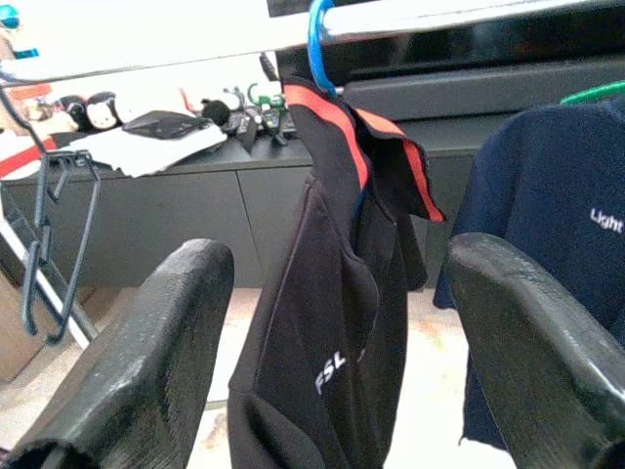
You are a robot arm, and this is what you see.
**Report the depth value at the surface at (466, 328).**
~9.1 centimeters

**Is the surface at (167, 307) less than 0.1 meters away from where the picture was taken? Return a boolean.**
true

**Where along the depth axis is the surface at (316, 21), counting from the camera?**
~22.8 centimeters

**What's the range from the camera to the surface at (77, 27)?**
~109.3 centimeters

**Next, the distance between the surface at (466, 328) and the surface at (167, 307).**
~6.5 centimeters

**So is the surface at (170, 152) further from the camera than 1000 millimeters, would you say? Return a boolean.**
false

